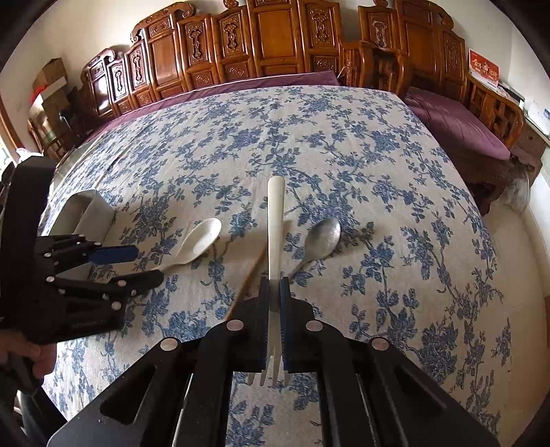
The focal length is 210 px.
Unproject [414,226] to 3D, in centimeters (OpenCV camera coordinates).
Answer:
(15.5, -0.7, 19.6)

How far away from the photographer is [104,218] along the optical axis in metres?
0.24

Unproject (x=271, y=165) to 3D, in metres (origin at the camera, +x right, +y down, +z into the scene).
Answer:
(-0.003, -0.090, 0.276)

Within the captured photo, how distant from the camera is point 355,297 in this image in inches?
6.55

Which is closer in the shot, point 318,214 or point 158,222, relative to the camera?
point 318,214

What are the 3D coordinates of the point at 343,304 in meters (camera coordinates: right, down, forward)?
(0.058, 0.061, 0.165)

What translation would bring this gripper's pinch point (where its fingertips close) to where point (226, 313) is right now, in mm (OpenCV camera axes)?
(-43, 35, 43)

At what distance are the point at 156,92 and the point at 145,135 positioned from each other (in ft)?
3.35

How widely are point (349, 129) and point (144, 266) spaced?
1.196 feet

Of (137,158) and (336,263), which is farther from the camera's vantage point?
(137,158)

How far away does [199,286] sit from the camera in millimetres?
190

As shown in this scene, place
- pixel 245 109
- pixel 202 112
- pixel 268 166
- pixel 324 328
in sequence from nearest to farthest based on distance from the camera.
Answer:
pixel 324 328
pixel 268 166
pixel 245 109
pixel 202 112

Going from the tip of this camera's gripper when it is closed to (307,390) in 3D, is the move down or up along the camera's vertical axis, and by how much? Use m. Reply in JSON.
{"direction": "down", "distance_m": 0.085}

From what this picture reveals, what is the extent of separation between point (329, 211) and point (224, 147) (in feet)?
0.68

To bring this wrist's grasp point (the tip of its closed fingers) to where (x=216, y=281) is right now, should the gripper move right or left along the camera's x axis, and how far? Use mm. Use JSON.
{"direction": "left", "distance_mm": 56}

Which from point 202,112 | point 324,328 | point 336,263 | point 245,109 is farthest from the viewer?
point 202,112

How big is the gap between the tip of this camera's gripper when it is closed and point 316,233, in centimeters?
8.3

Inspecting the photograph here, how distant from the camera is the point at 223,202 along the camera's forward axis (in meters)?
0.25

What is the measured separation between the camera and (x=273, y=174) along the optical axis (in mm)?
265

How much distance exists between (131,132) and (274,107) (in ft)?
1.47

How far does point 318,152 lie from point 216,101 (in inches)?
14.70

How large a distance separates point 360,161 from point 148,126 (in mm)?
560

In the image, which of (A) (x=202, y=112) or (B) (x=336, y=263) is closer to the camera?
(B) (x=336, y=263)

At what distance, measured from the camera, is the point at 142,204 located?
0.895 feet

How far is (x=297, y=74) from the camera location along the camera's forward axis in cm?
86.5

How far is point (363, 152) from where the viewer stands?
0.27 meters

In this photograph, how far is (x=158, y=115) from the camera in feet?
1.67
